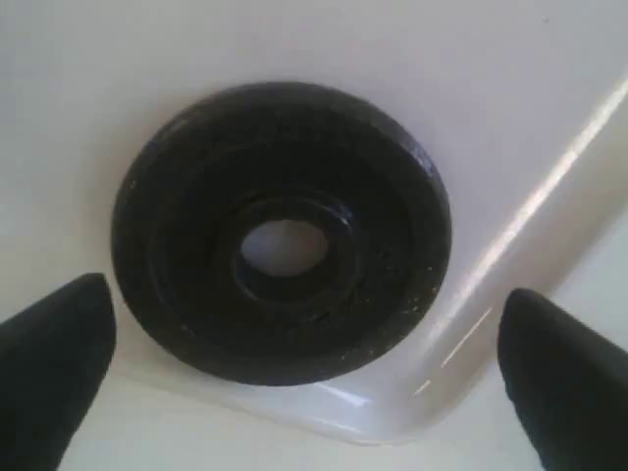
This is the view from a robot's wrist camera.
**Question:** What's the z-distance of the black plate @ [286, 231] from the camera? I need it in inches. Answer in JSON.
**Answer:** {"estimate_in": 5.5}

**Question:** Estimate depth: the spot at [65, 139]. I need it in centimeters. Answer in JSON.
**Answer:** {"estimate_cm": 12.2}

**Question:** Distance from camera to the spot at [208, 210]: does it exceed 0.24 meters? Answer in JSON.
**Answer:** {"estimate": false}

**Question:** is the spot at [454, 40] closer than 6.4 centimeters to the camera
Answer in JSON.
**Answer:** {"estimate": false}

